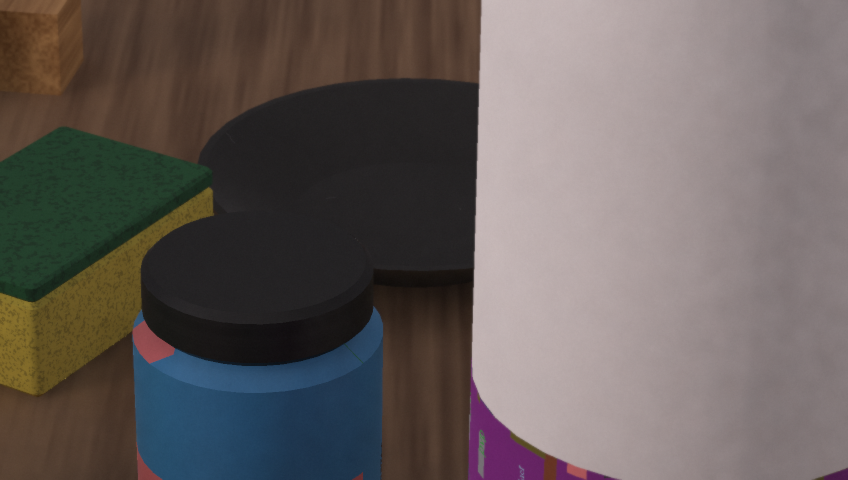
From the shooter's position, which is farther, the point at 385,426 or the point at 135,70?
the point at 135,70

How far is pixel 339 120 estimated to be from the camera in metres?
0.979

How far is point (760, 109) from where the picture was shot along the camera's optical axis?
0.474m

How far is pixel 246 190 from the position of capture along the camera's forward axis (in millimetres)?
932

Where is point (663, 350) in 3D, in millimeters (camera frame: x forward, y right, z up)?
(498, 43, -20)

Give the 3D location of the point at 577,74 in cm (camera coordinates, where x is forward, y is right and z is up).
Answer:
(48.3, 2.7, 2.9)

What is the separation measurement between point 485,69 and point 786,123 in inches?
2.46

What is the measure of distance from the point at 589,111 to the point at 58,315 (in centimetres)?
37.6

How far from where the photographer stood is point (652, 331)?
497 mm

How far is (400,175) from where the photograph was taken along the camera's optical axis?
964 mm

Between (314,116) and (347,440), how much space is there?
0.963ft

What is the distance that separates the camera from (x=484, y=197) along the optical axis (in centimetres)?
52.0

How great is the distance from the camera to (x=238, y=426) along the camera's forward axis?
0.685 m

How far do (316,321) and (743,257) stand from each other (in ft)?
0.688

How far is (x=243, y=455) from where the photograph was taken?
689 mm

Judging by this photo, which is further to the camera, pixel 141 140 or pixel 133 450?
pixel 141 140

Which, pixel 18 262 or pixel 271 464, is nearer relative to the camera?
pixel 271 464
